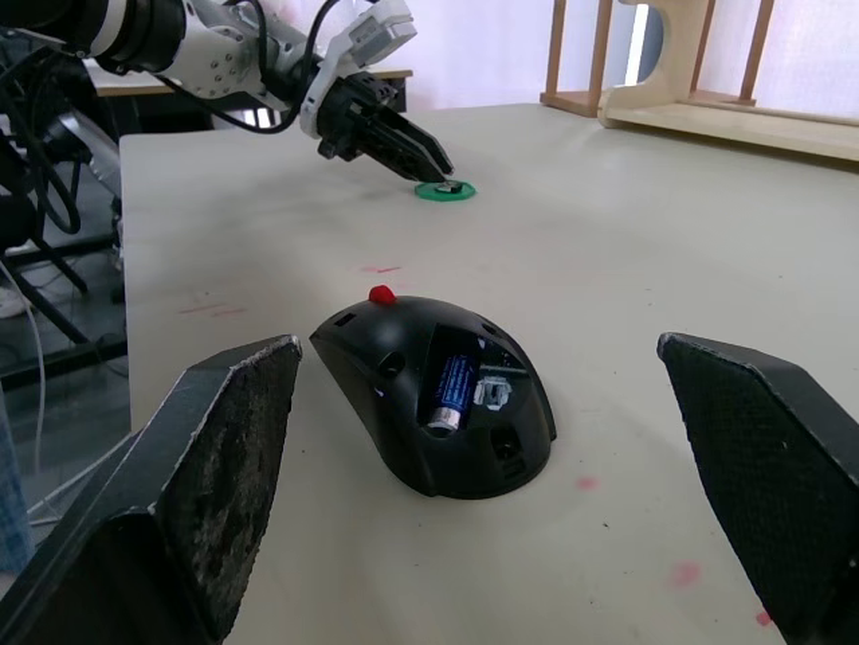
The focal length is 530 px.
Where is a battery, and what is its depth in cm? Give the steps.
Pixel: (454, 390)
Endpoints: (438, 388), (471, 398)
Size in the image = √((471 - 438)² + (398 - 388)²) = 34 px
Actual size ≈ 1.1 cm
Depth = focal length × actual size / size in the image = 530 × 1.1 / 34 = 17.1 cm
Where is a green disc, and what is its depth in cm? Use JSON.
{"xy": [427, 191], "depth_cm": 42.0}
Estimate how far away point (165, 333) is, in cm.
24.5
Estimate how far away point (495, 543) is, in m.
0.147
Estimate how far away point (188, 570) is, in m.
0.060
